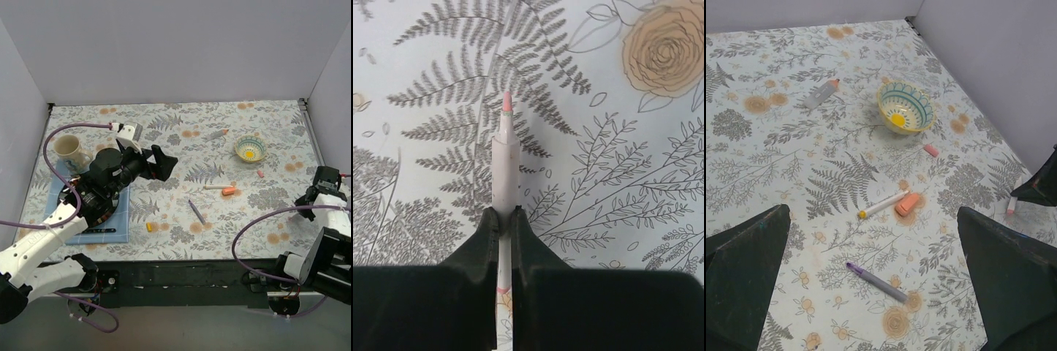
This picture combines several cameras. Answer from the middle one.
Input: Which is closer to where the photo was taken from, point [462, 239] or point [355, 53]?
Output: point [355, 53]
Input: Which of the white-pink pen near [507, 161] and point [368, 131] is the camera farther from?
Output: point [368, 131]
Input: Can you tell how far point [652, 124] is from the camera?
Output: 14.7 centimetres
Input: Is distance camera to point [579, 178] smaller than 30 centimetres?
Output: yes
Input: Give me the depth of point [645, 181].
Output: 15.8 centimetres
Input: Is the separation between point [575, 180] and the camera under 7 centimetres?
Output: no
